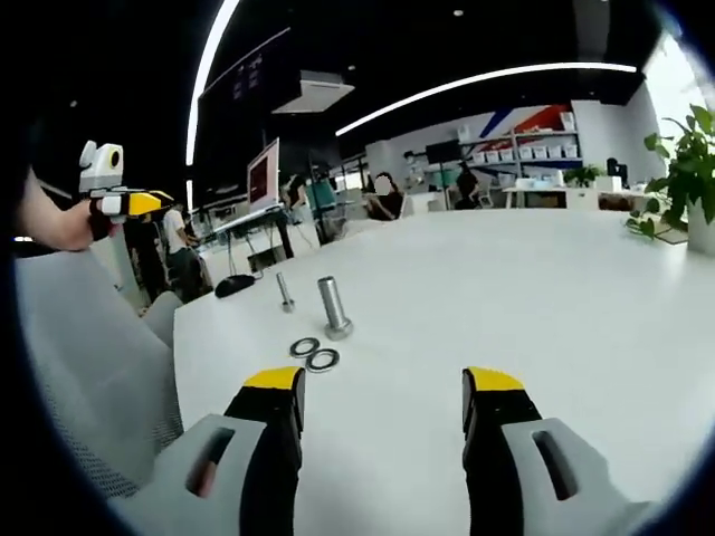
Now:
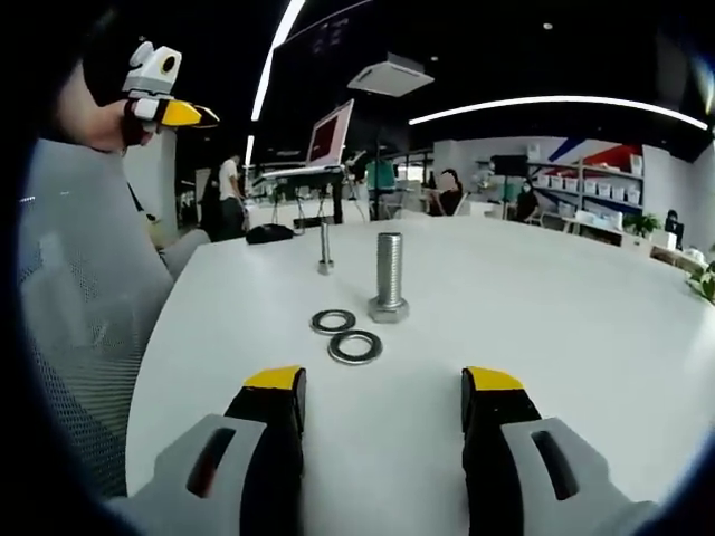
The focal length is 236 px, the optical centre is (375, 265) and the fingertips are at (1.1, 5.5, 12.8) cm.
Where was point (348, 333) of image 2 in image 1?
[316, 352]
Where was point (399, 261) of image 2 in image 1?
[338, 296]
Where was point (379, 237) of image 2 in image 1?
[318, 283]
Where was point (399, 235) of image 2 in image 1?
[332, 278]
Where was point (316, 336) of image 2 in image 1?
[296, 360]
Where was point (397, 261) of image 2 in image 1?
[336, 298]
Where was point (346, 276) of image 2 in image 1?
[306, 310]
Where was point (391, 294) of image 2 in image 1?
[338, 319]
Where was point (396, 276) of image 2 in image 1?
[338, 307]
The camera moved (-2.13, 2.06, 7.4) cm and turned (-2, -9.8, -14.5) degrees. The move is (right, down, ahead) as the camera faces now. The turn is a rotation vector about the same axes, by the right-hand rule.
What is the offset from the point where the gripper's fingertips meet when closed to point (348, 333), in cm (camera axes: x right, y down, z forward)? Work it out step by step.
Same point in image 1: (316, 352)
Lens distortion: small
Corrected for the turn = (316, 352) rotated by (2, 9.8, 14.5) degrees = (340, 328)
Disparity in x = 340 - 348 = -8 px, too small to triangulate
Depth ~ 15.4 cm
Right of the camera = (x - centre x) * depth / focal length = (348 - 375) * 15.4 / 236 = -1.8 cm
Down from the camera = (y - centre y) * depth / focal length = (333 - 265) * 15.4 / 236 = 4.4 cm
Offset = (right, down, depth) - fingertips = (-1.8, 4.4, 15.4) - (1.1, 5.5, 12.8) = (-2.9, -1.1, 2.6) cm
Between the fingers? no
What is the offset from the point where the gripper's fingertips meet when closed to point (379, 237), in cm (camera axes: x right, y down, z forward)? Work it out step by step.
Same point in image 1: (318, 283)
Lens distortion: small
Corrected for the turn = (318, 283) rotated by (2, 9.8, 14.5) degrees = (357, 265)
Disparity in y = 265 - 237 = 28 px
Pixels from centre = 265 - 265 = 0 px
Depth = (focal length * move down - pixels from centre * move ahead) / disparity = (236 * 2.06 - 0 * 7.4) / 28 = (486.16 - 0) / 28 = 486.16 / 28 = 17.4 cm
Right of the camera = (x - centre x) * depth / focal length = (379 - 375) * 17.4 / 236 = 0.3 cm
Down from the camera = (y - centre y) * depth / focal length = (237 - 265) * 17.4 / 236 = -2.1 cm
Offset = (right, down, depth) - fingertips = (0.3, -2.1, 17.4) - (1.1, 5.5, 12.8) = (-0.8, -7.6, 4.6) cm
Between the fingers? no
